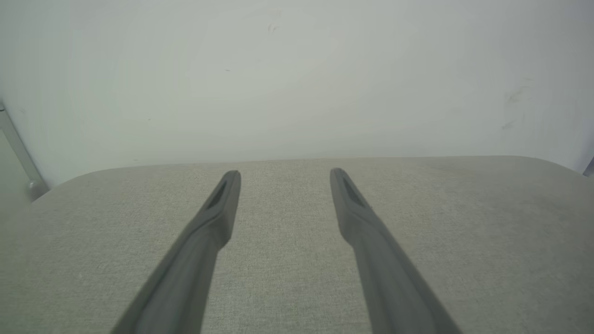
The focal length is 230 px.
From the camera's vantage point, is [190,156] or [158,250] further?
[190,156]

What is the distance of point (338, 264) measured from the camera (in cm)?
23.8

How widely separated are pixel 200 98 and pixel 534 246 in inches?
26.10

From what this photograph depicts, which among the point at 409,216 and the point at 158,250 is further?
the point at 409,216

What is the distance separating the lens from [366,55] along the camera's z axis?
563mm

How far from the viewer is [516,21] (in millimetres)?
565

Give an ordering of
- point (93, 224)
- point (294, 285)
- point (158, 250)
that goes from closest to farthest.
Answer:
point (294, 285)
point (158, 250)
point (93, 224)

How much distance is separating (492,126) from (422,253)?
0.690 metres

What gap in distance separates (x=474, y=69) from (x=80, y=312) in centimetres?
88.8

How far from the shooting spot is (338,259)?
0.801ft

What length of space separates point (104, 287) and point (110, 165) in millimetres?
539

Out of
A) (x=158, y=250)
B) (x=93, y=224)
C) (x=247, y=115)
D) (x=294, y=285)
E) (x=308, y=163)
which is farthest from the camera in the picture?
(x=247, y=115)

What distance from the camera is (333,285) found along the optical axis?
218 millimetres

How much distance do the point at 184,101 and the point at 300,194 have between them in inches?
16.06

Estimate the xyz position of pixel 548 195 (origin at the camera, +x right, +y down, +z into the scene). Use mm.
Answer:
(423, 64, 362)

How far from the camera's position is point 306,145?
2.144ft

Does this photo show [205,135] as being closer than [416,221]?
No

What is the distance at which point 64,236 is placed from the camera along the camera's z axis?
266mm

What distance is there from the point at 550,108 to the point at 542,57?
191mm

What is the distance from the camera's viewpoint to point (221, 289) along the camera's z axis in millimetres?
211

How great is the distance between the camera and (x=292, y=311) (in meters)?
0.197

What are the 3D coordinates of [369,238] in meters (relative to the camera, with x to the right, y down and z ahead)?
(0.021, 0.024, 0.067)

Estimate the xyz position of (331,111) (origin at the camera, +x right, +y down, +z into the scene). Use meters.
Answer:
(0.093, -0.128, 0.617)
